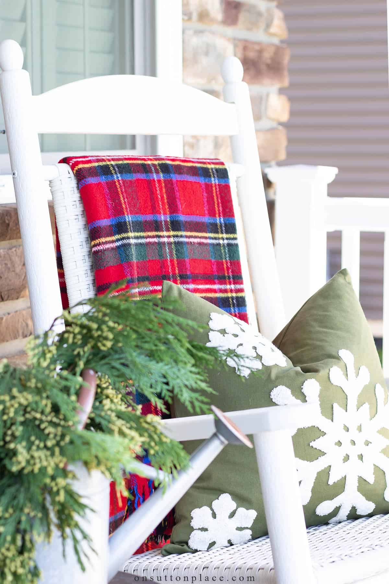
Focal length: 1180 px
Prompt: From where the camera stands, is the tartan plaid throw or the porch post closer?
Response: The tartan plaid throw is closer to the camera.

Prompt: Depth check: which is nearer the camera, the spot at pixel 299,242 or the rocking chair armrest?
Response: Pretty sure it's the rocking chair armrest.

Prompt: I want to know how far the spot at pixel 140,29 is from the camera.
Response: 2.69 m, roughly.

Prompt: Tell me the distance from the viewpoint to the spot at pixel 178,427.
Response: Around 1.76 m.

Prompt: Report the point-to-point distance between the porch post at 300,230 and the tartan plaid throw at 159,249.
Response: It comes to 0.87 m.

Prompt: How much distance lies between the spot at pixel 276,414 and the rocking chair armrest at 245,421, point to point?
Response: 0.05 m

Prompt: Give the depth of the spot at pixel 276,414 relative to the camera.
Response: Somewhere near 1.64 m.

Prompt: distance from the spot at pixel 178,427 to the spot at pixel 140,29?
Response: Around 1.23 m, point to point.

